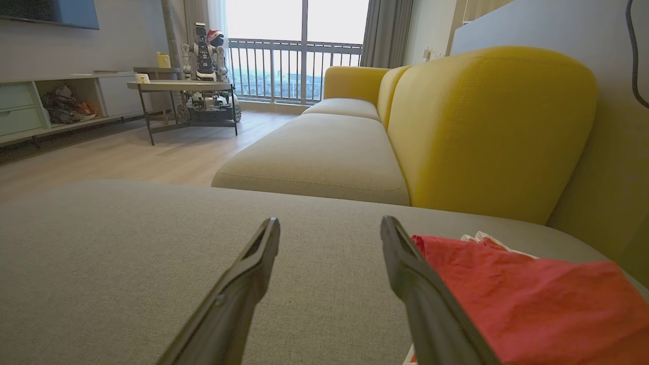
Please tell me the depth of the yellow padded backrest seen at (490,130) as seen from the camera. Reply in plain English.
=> The picture puts the yellow padded backrest seen at (490,130) at a depth of 52.9 centimeters.
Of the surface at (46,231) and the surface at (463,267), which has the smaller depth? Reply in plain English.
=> Between the surface at (46,231) and the surface at (463,267), the one closer to the camera is the surface at (463,267).
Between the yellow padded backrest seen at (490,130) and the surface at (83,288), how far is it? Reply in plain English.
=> The 3D distance between the surface at (83,288) and the yellow padded backrest seen at (490,130) comes to 69.6 centimeters.
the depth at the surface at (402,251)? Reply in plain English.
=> From the lens, the surface at (402,251) is about 8.4 centimeters away.
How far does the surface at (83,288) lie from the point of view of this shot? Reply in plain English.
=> The z-distance from the camera to the surface at (83,288) is 25.3 centimeters.
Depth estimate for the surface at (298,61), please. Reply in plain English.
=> The depth of the surface at (298,61) is 382.7 centimeters.
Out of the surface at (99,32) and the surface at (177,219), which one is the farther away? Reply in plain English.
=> Ranking the surface at (99,32) and the surface at (177,219) by depth, the farther comes out as the surface at (99,32).
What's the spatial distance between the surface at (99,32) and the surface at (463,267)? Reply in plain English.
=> Going straight from the surface at (99,32) to the surface at (463,267) covers 344.5 centimeters.
